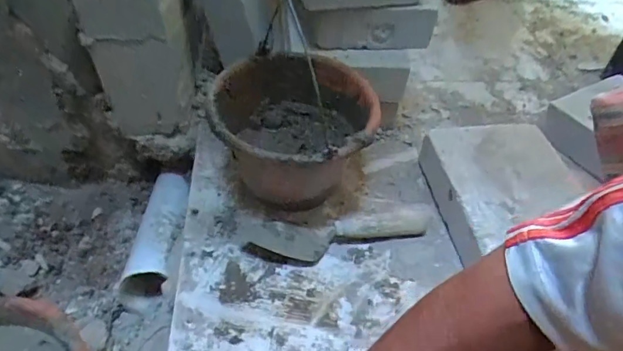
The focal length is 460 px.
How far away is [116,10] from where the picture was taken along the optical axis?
0.67 metres

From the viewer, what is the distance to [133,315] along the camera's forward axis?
2.355 feet

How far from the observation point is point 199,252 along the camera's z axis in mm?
654

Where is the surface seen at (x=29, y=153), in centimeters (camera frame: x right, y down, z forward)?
(-51.7, -4.0, 83.6)

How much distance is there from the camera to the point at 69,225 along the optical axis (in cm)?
87.6

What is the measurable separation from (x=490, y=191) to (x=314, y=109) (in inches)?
12.02

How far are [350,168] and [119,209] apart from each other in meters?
0.48

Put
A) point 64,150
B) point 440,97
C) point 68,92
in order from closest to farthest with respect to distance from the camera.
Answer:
point 68,92 → point 64,150 → point 440,97

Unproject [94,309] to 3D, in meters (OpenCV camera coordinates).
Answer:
(-0.353, 0.217, 0.742)

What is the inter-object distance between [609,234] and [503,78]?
0.85 meters

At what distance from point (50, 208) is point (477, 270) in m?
0.83

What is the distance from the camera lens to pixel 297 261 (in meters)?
0.65

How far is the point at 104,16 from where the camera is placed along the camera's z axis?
2.204 feet

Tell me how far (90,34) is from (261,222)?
1.276 feet

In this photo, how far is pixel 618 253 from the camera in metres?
0.26

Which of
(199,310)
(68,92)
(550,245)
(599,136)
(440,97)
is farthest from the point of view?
(440,97)

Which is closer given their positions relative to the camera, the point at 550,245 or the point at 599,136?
the point at 550,245

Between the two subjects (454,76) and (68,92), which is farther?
(454,76)

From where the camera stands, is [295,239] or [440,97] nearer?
[295,239]

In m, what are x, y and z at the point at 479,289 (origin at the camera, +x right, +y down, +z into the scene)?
(0.119, 0.080, 0.322)

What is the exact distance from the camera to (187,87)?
2.801ft

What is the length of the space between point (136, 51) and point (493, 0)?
3.447 feet

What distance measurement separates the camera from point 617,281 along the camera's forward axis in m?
0.26
